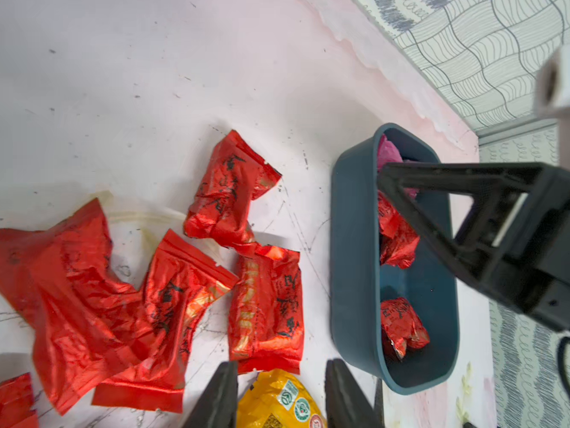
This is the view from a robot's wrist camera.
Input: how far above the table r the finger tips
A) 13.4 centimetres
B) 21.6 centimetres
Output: A
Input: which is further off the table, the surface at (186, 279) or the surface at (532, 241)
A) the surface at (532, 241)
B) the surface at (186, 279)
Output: A
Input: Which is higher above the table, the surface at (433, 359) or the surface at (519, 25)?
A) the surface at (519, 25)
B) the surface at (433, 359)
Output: A
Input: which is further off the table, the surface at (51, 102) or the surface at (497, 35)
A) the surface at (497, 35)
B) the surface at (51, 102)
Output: A
